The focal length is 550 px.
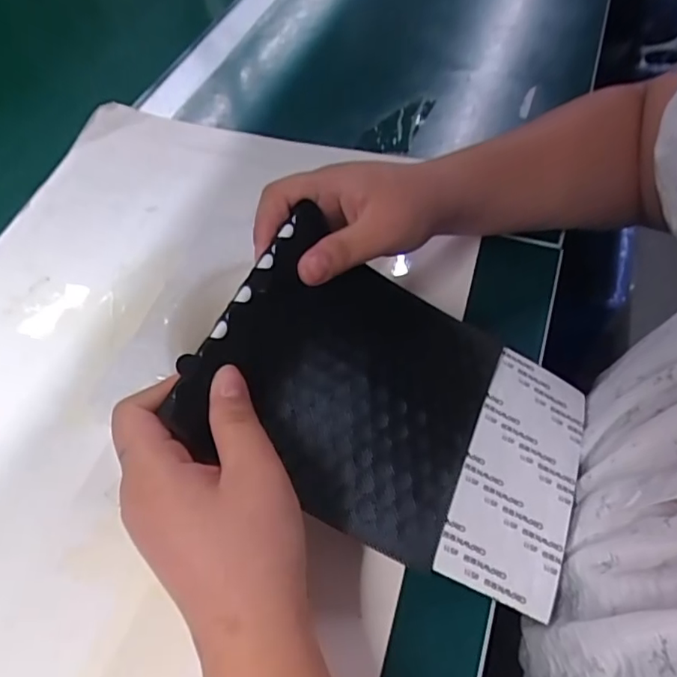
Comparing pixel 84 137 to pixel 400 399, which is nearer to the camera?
pixel 400 399

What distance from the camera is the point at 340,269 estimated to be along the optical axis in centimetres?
28.6

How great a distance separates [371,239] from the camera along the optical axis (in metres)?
0.285

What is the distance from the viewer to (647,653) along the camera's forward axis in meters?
0.210

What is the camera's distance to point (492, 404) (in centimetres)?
30.4

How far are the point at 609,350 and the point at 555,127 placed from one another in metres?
0.762

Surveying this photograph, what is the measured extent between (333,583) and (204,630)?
0.078 metres

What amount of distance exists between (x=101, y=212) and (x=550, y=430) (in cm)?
35.2

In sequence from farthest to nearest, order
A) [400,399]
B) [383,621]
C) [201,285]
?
[201,285]
[400,399]
[383,621]

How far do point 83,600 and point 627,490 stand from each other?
0.263m

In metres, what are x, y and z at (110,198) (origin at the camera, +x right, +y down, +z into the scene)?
(-0.177, -0.109, 0.429)

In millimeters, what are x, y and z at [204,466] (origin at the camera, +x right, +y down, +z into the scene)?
(-54, 51, 221)

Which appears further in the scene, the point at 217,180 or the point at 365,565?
the point at 217,180

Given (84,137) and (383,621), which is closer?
(383,621)

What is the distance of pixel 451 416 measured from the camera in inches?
11.48

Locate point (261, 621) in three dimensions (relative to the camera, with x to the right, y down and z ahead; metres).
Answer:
(-0.027, 0.100, 0.196)

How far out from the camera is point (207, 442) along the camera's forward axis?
0.230 m

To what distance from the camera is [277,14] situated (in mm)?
640

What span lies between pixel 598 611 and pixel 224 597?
0.528 feet

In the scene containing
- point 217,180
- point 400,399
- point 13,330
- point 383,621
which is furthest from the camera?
point 217,180

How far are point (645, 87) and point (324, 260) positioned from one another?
0.266m

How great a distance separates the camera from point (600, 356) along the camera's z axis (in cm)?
101.8

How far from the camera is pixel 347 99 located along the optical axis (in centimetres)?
107.6
